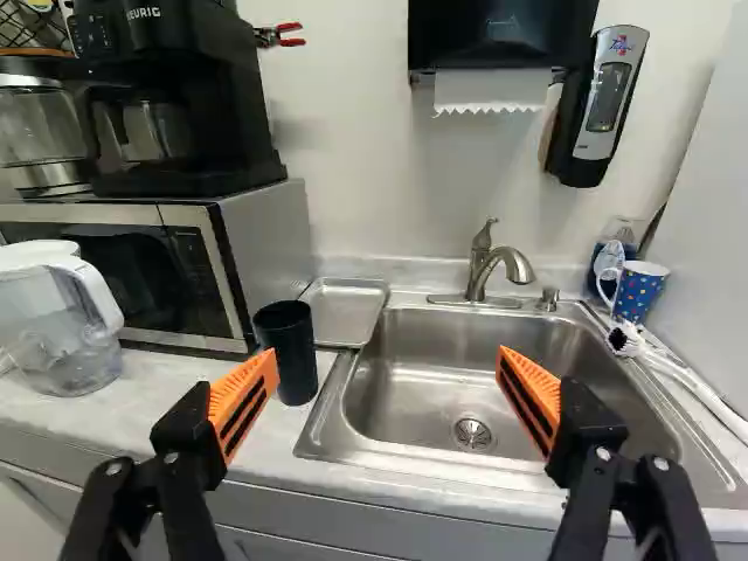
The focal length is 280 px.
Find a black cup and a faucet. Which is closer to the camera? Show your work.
Black cup: pixel (289, 345), depth ≈ 42.4 cm
Faucet: pixel (484, 257), depth ≈ 69.8 cm
Comparison: 42.4 < 69.8
Answer: black cup
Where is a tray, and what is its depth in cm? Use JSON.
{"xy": [346, 306], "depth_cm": 76.4}
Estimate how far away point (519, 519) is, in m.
0.346
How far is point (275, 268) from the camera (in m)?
0.631
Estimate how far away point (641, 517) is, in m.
0.099
